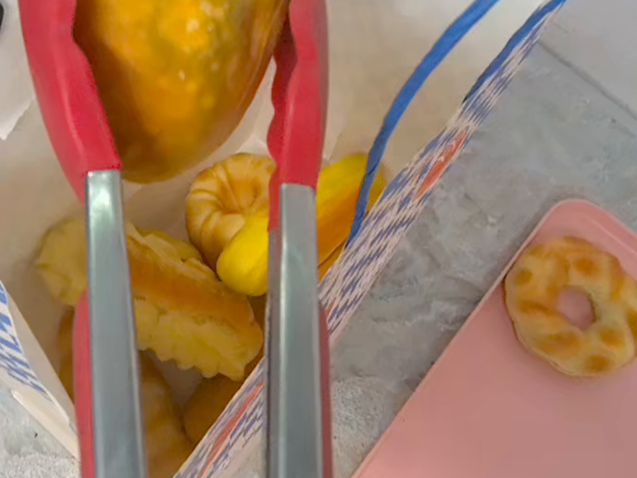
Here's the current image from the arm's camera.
**How far does the camera sit from point <479, 246>? No need to be exact. Reply in plain English.**
21 inches or so.

**How far does the camera sit from point <583, 132>? No need to be exact. Reply in plain English.**
25 inches or so.

**How far does the camera sit from point <80, 34>? No need to be exact. Reply in plain English.**
4 inches or so.

**How far does the camera sit from point <52, 89>? No need to be exact. Reply in plain English.**
4 inches or so.

**How far does the camera sit from point <243, 52>? No need to be exact. Reply in plain English.**
5 inches or so.

